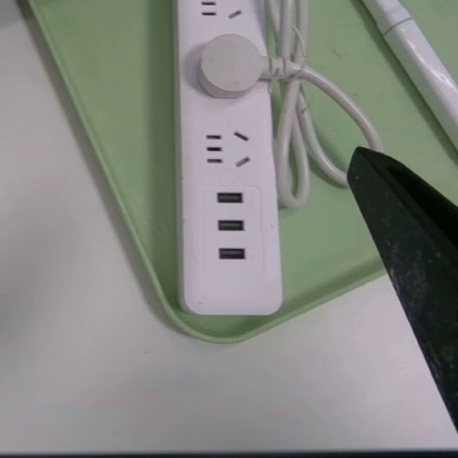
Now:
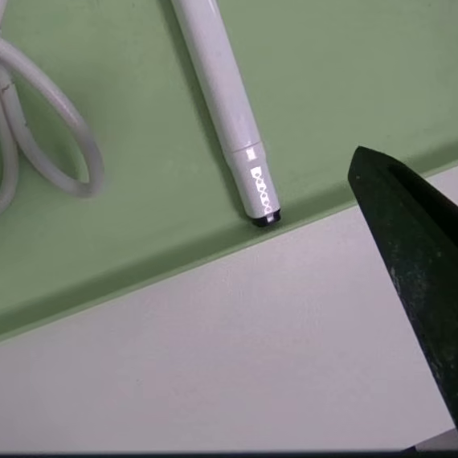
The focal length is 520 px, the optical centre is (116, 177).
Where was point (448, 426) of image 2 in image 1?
out of view
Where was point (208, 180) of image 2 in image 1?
[450, 175]
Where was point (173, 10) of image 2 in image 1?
[395, 60]
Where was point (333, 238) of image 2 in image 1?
out of view
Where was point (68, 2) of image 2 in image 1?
[323, 63]
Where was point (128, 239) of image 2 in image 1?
hidden
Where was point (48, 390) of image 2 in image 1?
[356, 360]
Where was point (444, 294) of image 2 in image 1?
on the gripper
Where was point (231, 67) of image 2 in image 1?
[453, 87]
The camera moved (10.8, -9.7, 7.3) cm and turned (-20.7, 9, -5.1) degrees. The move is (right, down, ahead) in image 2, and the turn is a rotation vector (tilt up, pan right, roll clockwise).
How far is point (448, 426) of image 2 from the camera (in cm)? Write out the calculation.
Match in image 1: out of view, so can't triangulate
Estimated depth ≈ 26.9 cm
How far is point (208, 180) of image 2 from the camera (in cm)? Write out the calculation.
Match in image 1: (450, 175)
Lens distortion: small
With the camera's turn undone = (450, 175) rotated by (20.7, -9, 5.1) degrees = (366, 13)
Parallax in y = 13 - 180 = -167 px
Pixels from centre = 13 - 177 = -164 px
Depth = (focal length * move down - pixels from centre * move ahead) / parallax = (520 * (-9.7) - (-164) * 7.3) / (-167) = (-5044 - (-1197.2)) / (-167) = -3846.8 / (-167) = 23.0 cm
